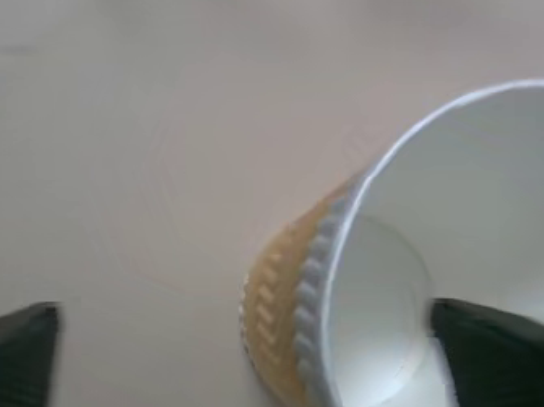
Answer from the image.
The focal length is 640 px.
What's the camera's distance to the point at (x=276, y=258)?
150 mm.
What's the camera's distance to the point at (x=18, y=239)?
161 mm.
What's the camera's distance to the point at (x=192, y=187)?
177 mm.
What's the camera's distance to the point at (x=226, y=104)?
184 mm.
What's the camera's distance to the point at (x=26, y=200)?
163 mm.
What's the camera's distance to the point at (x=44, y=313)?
98 mm.
